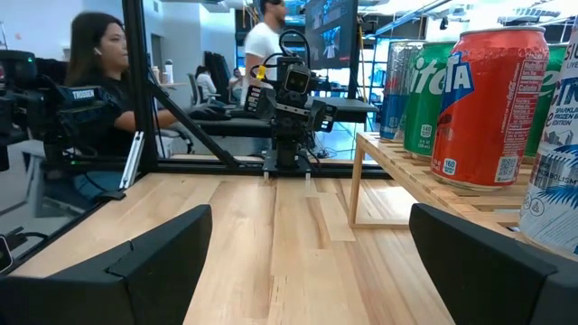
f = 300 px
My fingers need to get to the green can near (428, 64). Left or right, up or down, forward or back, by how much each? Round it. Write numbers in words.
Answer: Right thirteen centimetres, up five centimetres, forward twenty-two centimetres
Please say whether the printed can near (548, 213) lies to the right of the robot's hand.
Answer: Yes
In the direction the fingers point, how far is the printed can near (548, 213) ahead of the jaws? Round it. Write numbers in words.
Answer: Four centimetres
